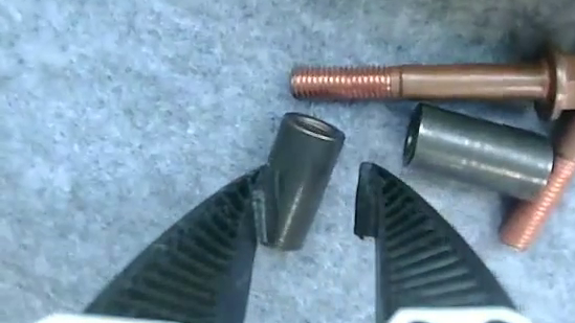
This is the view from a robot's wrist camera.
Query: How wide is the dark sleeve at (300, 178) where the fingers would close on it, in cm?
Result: 1.6 centimeters
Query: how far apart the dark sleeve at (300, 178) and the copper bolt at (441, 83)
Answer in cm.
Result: 4.4 centimeters
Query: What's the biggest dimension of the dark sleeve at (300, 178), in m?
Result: 0.034 meters
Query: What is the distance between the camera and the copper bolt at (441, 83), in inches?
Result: 4.9 inches
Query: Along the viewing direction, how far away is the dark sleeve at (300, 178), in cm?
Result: 11.7 centimeters
